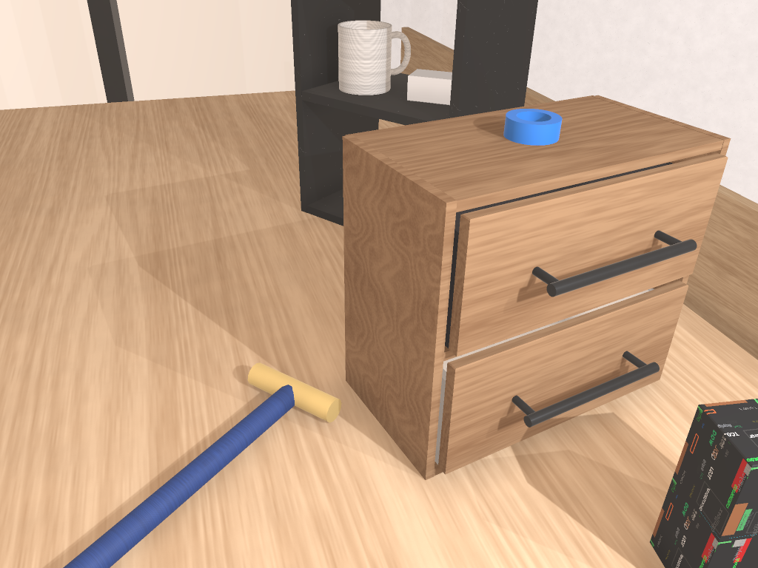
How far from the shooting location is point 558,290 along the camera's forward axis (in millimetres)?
514

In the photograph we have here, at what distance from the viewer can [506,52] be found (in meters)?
0.92

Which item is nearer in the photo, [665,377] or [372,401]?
[372,401]

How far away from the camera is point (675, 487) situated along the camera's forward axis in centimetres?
52.4

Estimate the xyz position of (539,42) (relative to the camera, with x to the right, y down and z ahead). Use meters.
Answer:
(0.887, -1.337, 3.598)

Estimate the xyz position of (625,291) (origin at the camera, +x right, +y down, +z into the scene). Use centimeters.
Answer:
(23.7, 0.7, 62.5)

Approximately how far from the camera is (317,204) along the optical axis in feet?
3.73

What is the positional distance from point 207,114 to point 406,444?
1.23m

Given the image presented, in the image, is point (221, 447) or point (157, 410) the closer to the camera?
point (221, 447)

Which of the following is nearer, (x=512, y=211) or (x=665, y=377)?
(x=512, y=211)

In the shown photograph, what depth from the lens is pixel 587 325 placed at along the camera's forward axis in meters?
0.62

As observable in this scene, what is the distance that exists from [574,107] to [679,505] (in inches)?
16.07

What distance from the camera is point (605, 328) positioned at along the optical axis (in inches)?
25.11

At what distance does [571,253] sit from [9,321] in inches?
27.87

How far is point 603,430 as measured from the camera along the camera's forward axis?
0.69 m

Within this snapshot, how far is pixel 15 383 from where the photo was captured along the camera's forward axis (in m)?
0.74

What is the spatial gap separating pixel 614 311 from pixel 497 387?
14.5cm
